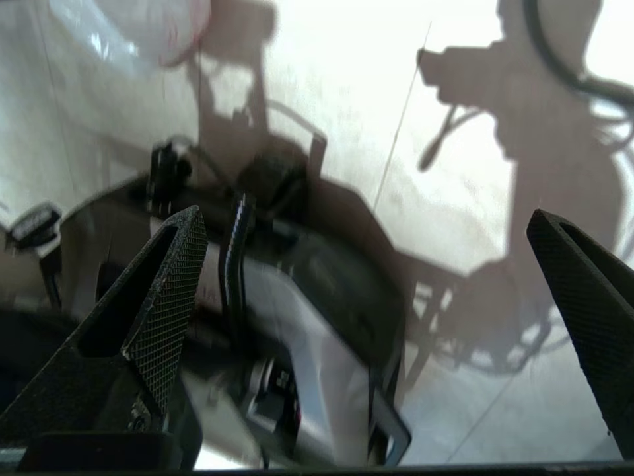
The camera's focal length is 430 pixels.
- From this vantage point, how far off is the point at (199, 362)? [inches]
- Roughly 17.8 in.
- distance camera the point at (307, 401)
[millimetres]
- Roughly 492 mm.
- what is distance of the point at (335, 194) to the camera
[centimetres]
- Roughly 65.0 cm.
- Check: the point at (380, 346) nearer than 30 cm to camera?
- No.
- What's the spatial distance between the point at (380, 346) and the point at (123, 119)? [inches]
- Roughly 23.3 in.
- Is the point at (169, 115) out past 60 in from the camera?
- No.
